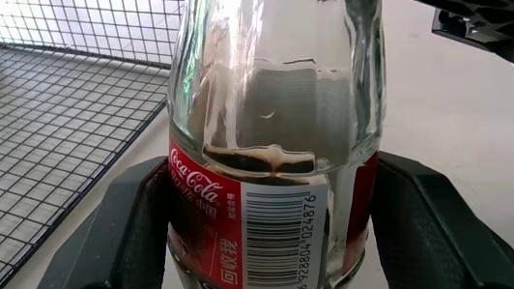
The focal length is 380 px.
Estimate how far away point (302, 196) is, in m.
0.07
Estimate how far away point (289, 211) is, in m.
0.07
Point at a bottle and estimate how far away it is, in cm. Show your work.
Position in the image: (262, 243)
Endpoints: (170, 139), (379, 139)
Apparent size = 379 - 170 = 209 px
Physical size ≈ 4.2 cm
Depth = focal length · physical size / apparent size = 380 · 4.2 / 209 = 7.6 cm
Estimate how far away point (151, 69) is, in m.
0.33
